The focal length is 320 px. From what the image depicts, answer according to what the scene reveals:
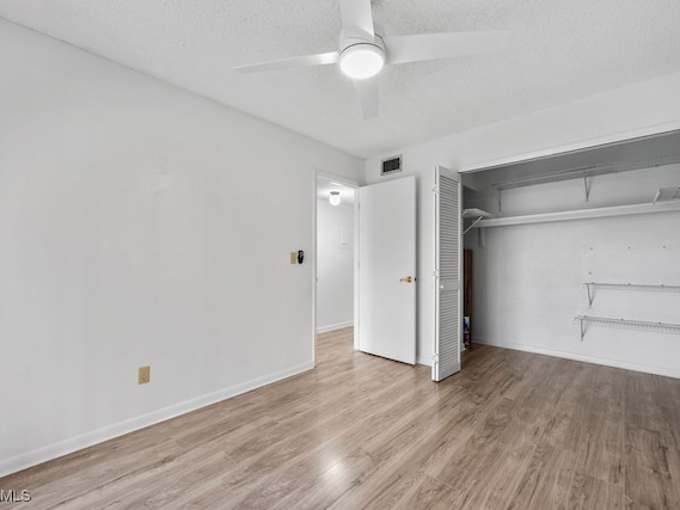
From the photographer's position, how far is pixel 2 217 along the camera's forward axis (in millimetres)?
1741

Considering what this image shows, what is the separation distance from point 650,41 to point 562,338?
3.17 metres

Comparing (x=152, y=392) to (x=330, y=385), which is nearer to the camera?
(x=152, y=392)

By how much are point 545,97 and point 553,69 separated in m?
0.44

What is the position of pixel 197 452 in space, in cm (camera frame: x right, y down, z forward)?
(-90, 125, 200)

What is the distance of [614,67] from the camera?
232 centimetres

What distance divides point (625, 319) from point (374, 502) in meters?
3.63

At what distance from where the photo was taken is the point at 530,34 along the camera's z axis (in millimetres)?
1960

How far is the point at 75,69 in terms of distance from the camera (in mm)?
1993

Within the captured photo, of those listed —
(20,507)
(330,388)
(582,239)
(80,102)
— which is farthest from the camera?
(582,239)

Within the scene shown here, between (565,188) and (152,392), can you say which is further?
(565,188)

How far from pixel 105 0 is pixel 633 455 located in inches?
157

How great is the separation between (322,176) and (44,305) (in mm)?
2690

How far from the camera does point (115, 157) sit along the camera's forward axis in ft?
7.03

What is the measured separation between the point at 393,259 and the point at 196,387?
7.95 ft

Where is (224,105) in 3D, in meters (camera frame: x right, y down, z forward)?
(-1.02, -1.31, 2.78)

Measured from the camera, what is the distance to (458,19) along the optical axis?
6.04ft

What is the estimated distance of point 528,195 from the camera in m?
4.34

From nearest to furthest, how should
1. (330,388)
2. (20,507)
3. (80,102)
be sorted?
(20,507), (80,102), (330,388)

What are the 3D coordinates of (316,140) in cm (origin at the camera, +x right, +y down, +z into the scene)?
(-27, -129, 360)

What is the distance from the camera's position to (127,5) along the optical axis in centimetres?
168

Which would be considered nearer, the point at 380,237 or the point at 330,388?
the point at 330,388

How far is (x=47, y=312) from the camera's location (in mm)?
1870
